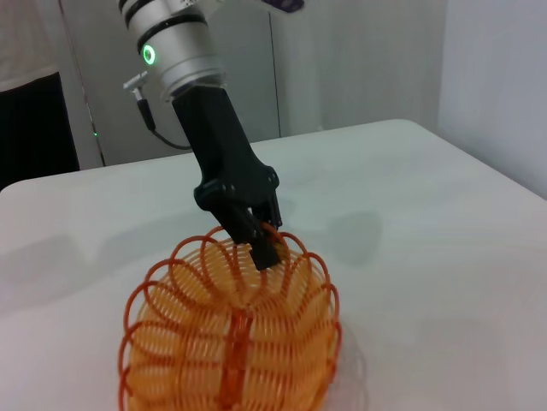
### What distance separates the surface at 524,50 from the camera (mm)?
631 millimeters.

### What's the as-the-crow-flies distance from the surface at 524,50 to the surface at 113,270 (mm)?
537 millimeters.

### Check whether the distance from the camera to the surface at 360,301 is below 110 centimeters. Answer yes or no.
Yes.

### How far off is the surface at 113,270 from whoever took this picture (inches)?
20.3 inches.

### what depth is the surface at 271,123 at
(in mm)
2340 millimeters.

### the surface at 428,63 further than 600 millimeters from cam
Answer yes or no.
Yes.

